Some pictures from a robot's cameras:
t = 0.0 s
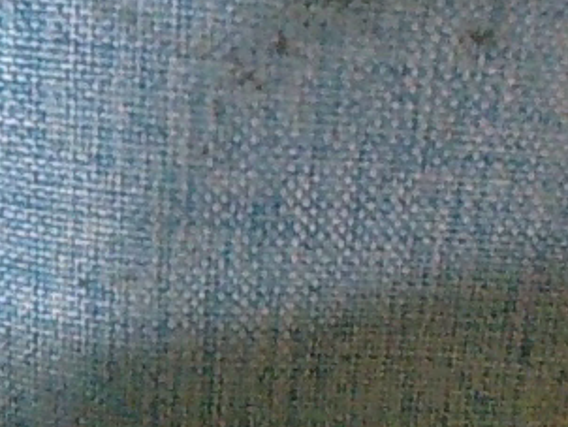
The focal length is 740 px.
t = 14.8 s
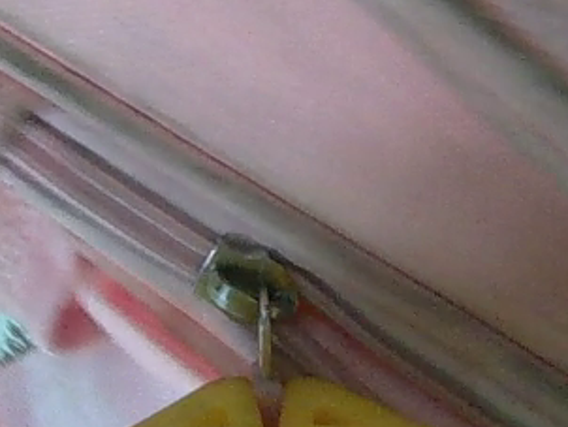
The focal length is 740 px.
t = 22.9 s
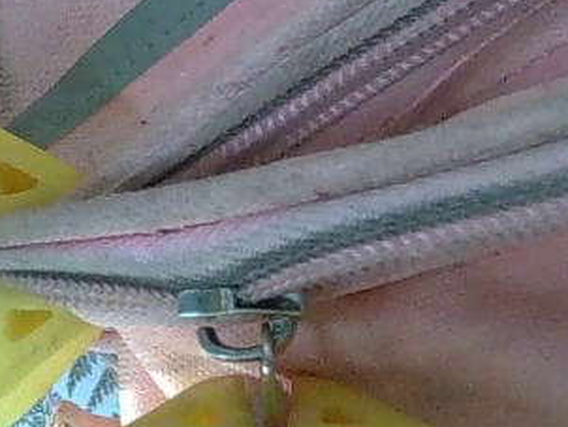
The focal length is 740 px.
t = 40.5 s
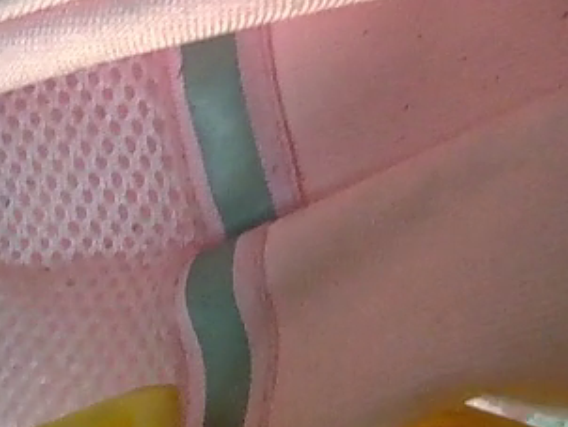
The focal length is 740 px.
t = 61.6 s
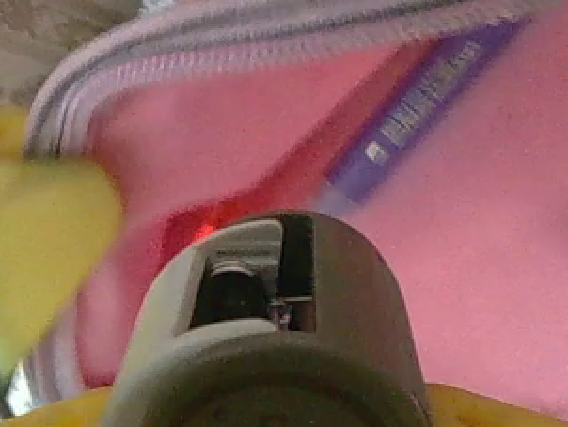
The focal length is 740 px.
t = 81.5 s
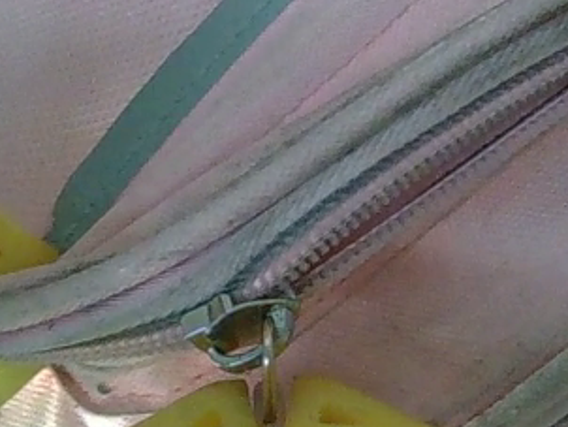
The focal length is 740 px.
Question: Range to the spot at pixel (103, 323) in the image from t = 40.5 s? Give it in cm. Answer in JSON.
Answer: {"value_cm": 11.5}

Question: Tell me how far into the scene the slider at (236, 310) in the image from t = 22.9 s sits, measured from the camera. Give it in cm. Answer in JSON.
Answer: {"value_cm": 8.2}

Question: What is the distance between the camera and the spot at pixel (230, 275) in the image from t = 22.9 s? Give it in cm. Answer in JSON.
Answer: {"value_cm": 8.3}

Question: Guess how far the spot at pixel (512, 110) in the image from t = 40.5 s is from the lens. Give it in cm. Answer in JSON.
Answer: {"value_cm": 9.5}

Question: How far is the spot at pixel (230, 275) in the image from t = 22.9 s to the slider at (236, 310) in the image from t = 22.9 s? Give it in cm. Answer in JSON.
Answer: {"value_cm": 0.4}

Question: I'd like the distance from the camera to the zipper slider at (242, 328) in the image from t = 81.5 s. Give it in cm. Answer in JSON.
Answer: {"value_cm": 9.6}

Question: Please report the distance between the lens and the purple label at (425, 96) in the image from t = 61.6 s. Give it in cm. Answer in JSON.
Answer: {"value_cm": 20.4}

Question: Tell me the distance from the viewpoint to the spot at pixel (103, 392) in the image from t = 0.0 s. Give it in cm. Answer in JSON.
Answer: {"value_cm": 6.1}

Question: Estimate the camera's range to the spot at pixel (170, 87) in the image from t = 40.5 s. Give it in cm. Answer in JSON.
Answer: {"value_cm": 10.9}

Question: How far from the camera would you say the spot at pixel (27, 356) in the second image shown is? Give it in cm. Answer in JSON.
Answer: {"value_cm": 17.2}

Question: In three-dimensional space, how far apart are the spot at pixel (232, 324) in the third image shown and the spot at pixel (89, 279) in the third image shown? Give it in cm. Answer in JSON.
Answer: {"value_cm": 1.8}

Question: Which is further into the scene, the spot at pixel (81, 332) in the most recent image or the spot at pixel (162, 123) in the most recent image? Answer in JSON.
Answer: {"value": "spot at pixel (162, 123) in the most recent image"}

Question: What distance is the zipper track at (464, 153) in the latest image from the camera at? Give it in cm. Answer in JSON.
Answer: {"value_cm": 10.7}

